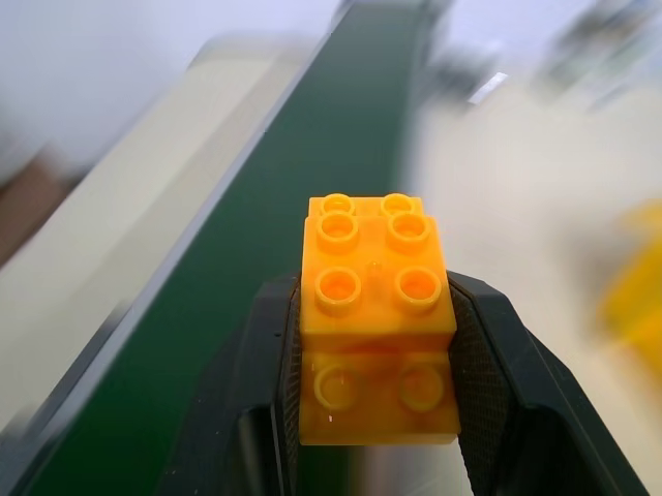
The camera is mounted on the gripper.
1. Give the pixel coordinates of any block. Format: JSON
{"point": [377, 315]}
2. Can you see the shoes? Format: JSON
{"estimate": false}
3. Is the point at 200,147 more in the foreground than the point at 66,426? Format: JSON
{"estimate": false}
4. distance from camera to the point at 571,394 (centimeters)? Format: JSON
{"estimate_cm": 6.1}
